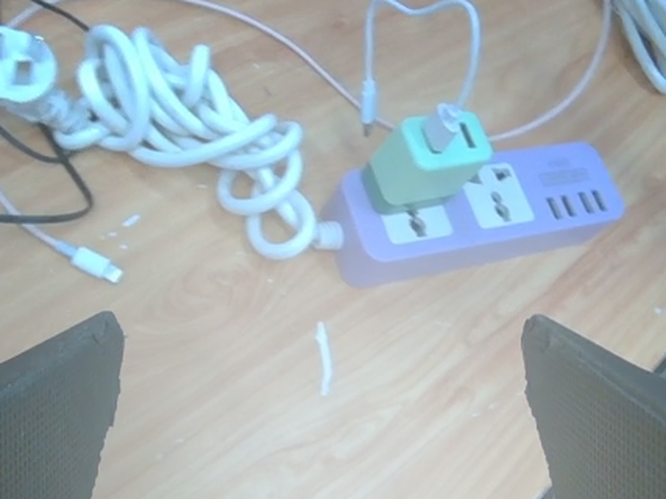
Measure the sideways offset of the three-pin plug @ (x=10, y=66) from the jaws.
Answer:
left 12.6 cm
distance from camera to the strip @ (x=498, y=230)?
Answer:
roughly 32.7 cm
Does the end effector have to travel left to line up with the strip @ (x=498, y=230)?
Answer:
nope
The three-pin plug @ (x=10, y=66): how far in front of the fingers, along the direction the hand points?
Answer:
roughly 14.1 cm
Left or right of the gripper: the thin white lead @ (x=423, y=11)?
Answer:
right
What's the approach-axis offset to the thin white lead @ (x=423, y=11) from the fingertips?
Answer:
roughly 29.5 cm
